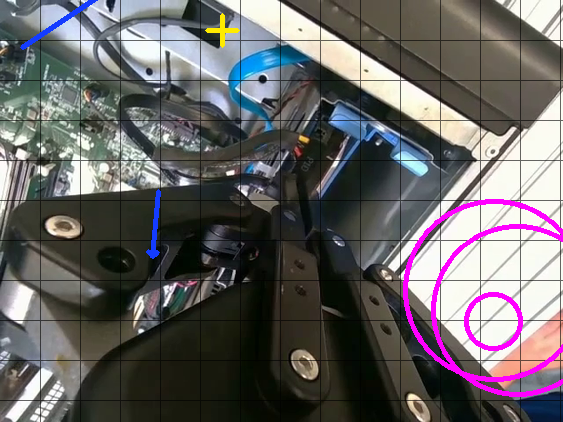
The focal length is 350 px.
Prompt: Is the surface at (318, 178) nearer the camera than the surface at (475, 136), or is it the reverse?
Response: surface at (475, 136)

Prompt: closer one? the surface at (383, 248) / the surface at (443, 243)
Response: surface at (383, 248)

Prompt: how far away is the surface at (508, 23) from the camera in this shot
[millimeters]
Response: 126

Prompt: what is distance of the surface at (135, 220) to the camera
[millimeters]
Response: 84

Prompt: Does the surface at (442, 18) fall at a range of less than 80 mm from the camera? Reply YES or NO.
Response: NO

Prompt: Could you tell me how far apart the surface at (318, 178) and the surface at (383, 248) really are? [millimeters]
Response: 54

